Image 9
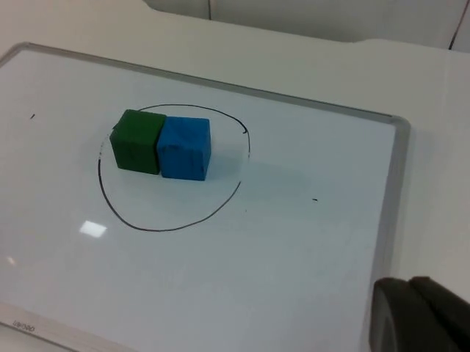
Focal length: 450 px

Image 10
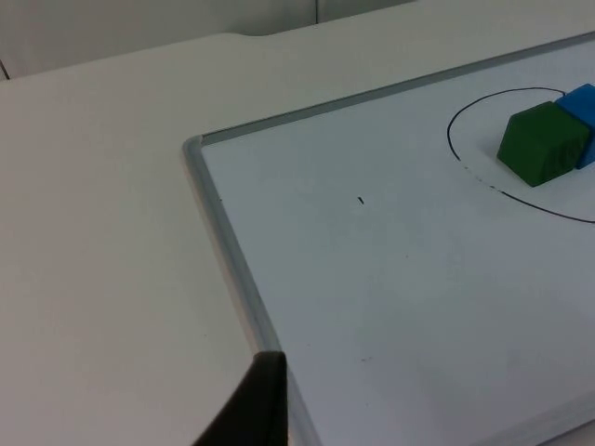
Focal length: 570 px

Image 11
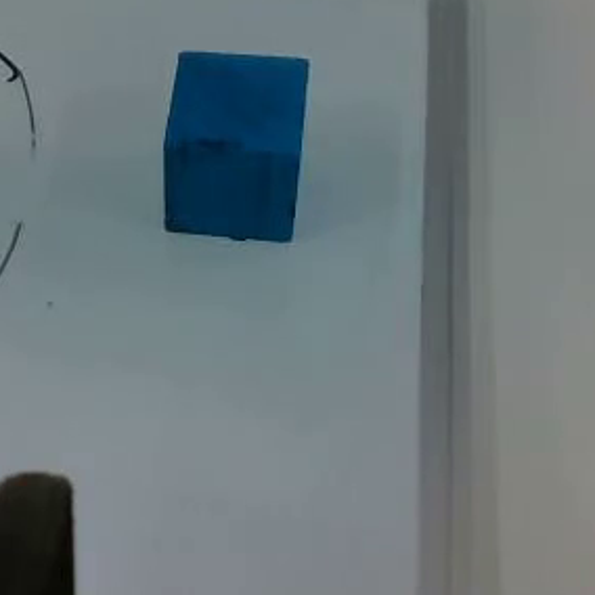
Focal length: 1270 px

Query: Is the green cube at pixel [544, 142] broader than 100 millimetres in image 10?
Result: no
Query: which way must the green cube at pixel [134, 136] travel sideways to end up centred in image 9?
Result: right
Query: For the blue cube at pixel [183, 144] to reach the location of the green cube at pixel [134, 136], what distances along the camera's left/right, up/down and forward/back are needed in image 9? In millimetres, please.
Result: 53 to the left, 10 up and 12 forward
